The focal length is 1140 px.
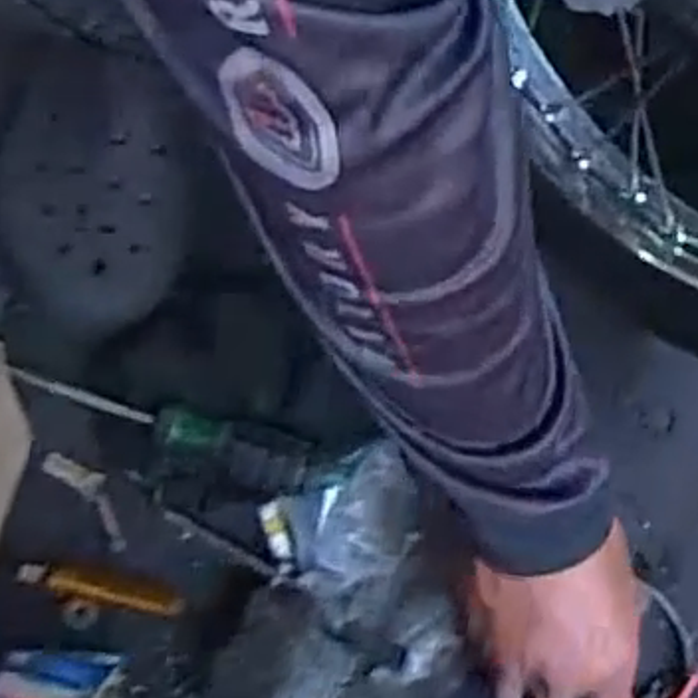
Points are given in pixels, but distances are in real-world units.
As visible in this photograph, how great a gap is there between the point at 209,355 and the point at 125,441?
66 millimetres

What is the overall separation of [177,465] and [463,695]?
0.625 feet

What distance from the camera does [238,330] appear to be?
64.1 cm

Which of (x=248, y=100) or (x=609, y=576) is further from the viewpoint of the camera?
(x=609, y=576)

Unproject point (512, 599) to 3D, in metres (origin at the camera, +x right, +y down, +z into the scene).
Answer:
(0.074, 0.113, 0.510)

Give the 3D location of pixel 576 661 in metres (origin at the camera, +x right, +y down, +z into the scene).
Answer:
(0.103, 0.142, 0.510)

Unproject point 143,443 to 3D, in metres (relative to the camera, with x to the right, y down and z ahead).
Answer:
(-0.113, 0.052, 0.638)

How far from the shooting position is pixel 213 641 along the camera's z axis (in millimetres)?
601

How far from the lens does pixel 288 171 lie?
304 millimetres

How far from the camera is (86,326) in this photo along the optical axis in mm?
636

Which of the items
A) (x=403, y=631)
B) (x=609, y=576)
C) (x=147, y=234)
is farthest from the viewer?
(x=147, y=234)

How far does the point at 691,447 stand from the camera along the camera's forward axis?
64.9cm

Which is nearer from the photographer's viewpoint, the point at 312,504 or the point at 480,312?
the point at 480,312

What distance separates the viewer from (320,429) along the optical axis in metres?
0.63

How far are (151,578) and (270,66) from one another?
39.6 centimetres

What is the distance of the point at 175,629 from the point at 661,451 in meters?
0.29

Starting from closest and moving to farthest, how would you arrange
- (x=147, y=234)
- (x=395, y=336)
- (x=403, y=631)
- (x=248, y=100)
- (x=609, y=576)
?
(x=248, y=100)
(x=395, y=336)
(x=609, y=576)
(x=403, y=631)
(x=147, y=234)

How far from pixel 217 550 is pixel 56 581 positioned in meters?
0.08

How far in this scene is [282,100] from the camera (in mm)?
288

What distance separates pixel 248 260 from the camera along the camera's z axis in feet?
2.14

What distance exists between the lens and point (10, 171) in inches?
26.07

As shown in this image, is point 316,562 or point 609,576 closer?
point 609,576

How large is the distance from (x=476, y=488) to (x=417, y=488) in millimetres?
174
